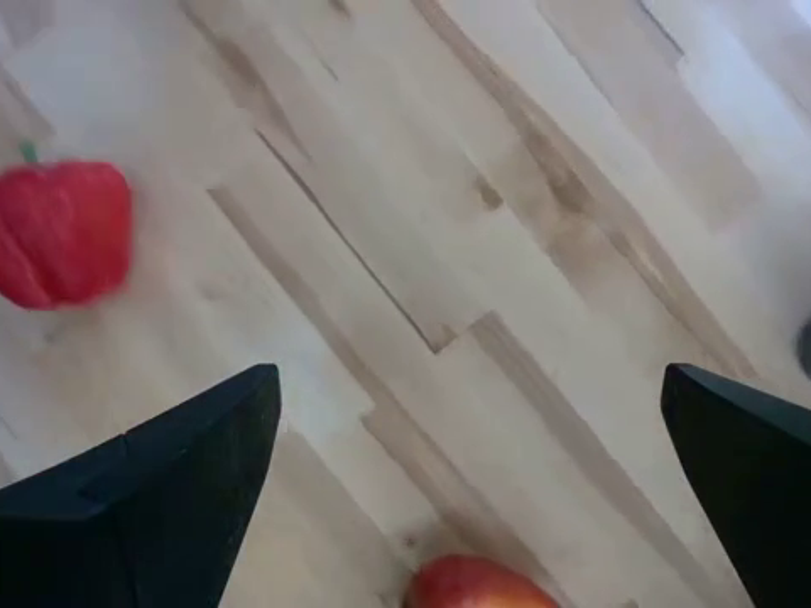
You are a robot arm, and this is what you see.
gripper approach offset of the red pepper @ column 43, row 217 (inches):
6.1
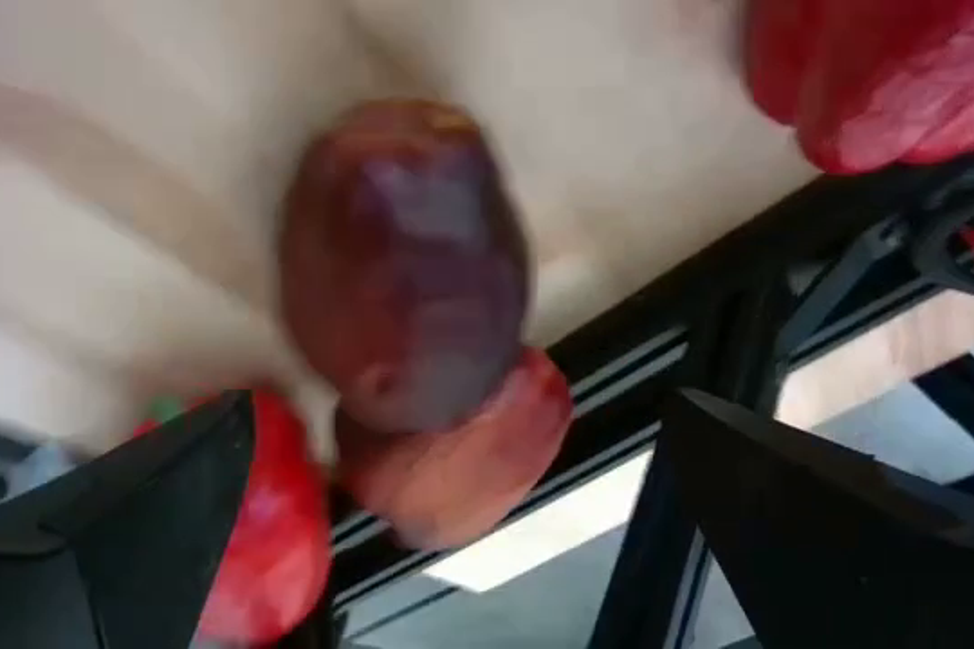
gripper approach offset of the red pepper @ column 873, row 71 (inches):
1.2
